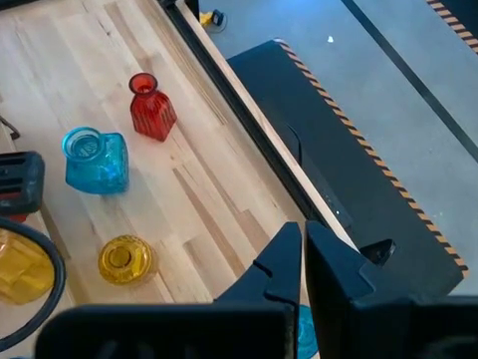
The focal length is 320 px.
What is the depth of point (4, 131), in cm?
44.2
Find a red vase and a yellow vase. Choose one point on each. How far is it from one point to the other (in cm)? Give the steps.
Red vase: pixel (152, 113), depth ~ 46.4 cm
Yellow vase: pixel (2, 260), depth ~ 32.7 cm
Difference in the image plane ~ 20.7 cm
Depth difference = 46.4 - 32.7 = 13.7 cm
Straight-line distance = sqrt(difference in the image plane**2 + depth difference**2) = sqrt(20.7**2 + 13.7**2) = 24.8 cm
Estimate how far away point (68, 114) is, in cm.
51.2
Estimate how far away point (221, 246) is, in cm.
48.7
